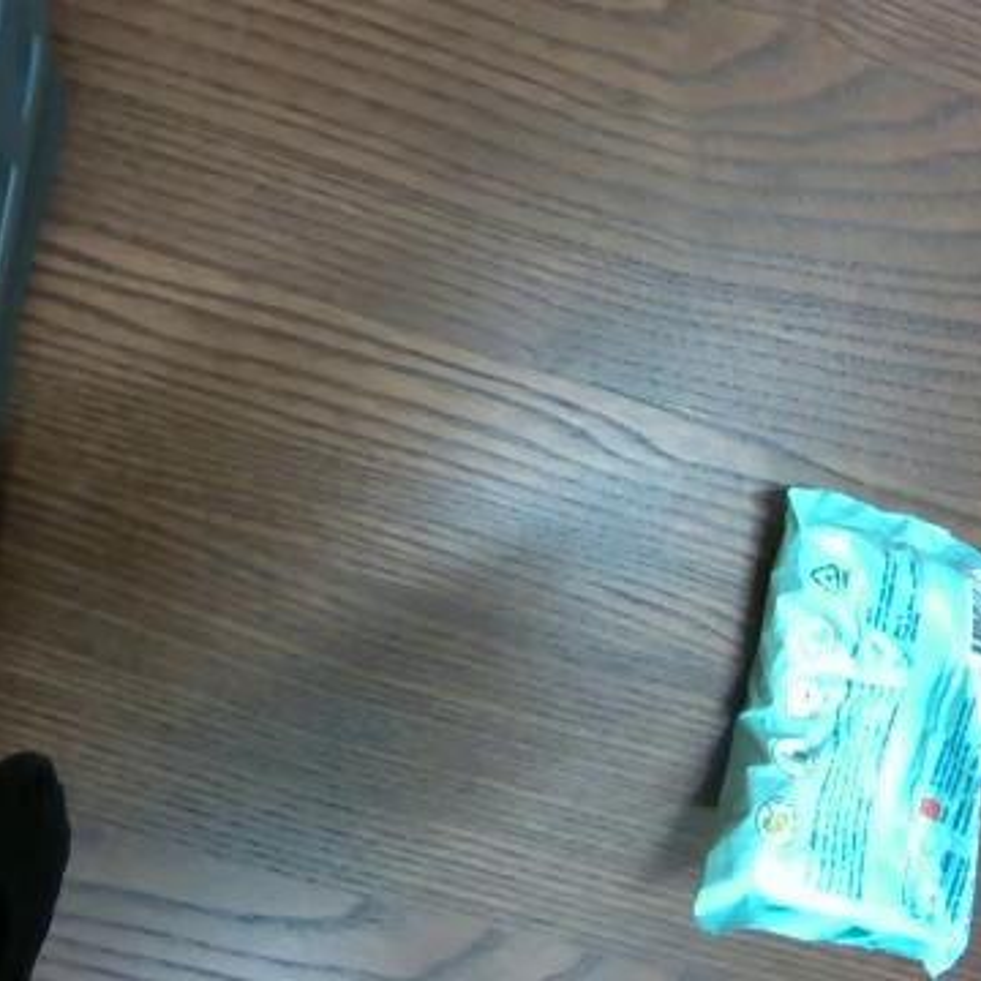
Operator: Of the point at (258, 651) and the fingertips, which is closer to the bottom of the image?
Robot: the fingertips
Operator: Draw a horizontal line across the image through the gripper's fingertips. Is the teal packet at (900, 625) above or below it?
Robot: above
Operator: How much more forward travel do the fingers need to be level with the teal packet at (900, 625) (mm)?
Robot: 138 mm
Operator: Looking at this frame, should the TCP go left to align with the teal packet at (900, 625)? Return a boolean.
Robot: false
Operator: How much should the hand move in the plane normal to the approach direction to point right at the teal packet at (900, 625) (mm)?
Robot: right 109 mm / down 71 mm
